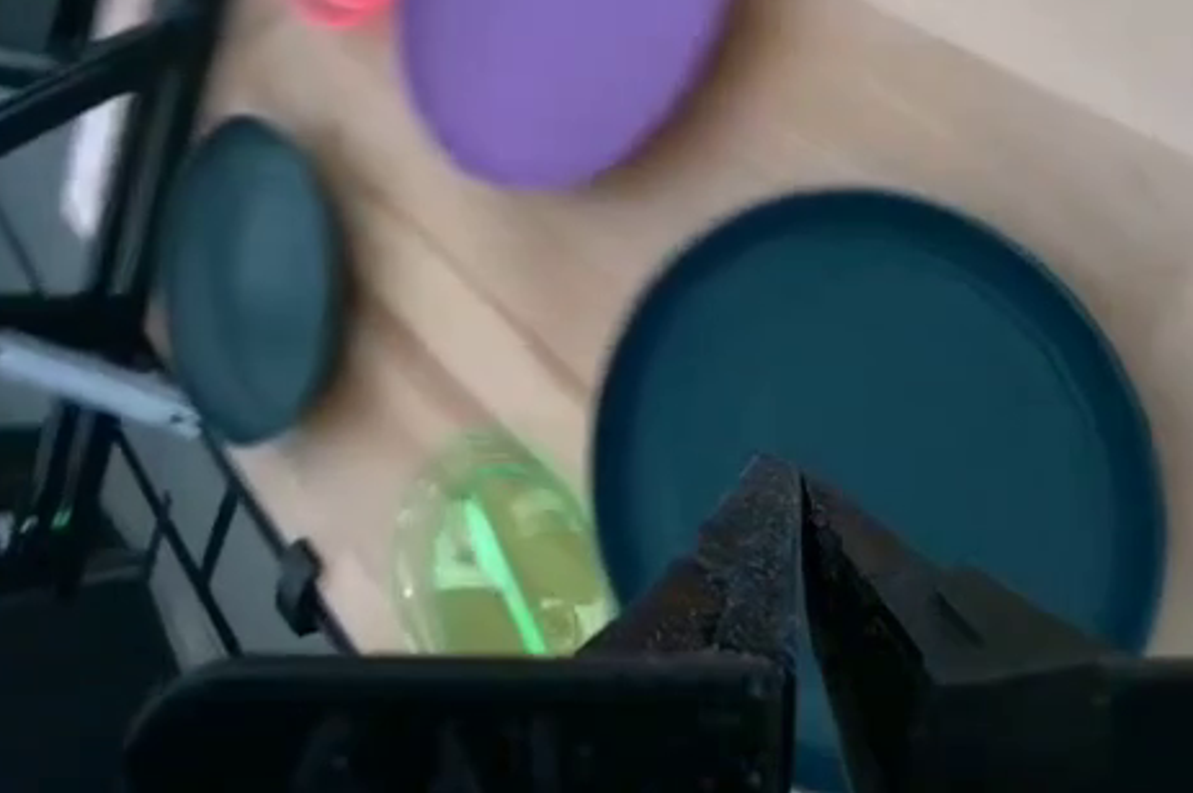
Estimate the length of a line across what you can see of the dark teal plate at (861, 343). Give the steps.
True size ~ 18.2 cm
Opposite edges: (607, 383), (1148, 435)
Size in pixels = sqrt((1148 - 607)**2 + (435 - 383)**2) = 543 px
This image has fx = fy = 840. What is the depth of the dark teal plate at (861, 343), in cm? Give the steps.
Depth = focal length * true size / size in pixels = 840 * 18.2 / 543 = 28.2 cm
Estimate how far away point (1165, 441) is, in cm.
23.6
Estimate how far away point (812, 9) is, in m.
0.297
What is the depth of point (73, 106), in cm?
50.9
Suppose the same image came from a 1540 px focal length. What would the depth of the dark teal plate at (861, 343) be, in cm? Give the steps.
Depth = focal length * true size / size in pixels = 1540 * 18.2 / 543 = 51.6 cm
